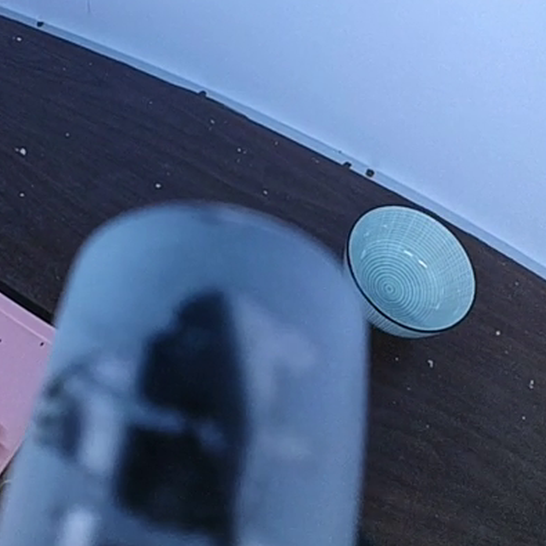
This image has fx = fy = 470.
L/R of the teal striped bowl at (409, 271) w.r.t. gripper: Right.
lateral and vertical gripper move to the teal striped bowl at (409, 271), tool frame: 16 centimetres right, 10 centimetres down.
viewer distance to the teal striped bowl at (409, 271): 36 centimetres.
